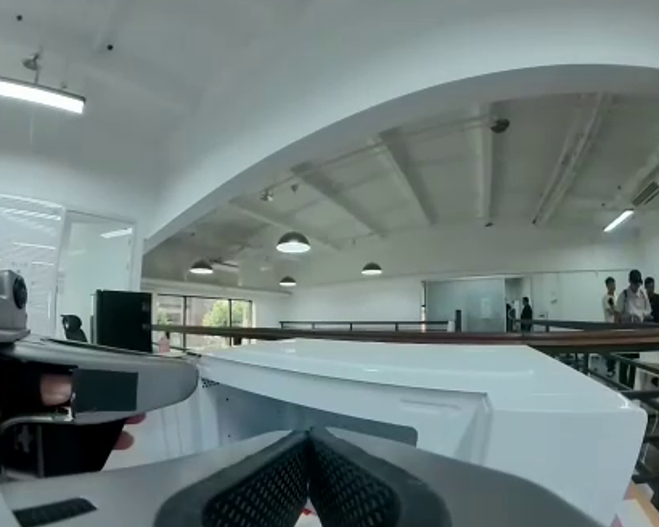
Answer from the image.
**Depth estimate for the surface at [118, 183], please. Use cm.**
Approx. 258 centimetres.

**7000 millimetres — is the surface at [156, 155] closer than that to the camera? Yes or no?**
Yes.

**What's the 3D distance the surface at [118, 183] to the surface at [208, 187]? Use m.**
Approx. 1.79 metres.

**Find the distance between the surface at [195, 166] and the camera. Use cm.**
Approx. 236 centimetres.

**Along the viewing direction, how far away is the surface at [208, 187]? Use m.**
Approx. 2.09 metres.

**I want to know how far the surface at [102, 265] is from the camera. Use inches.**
Approx. 97 inches.

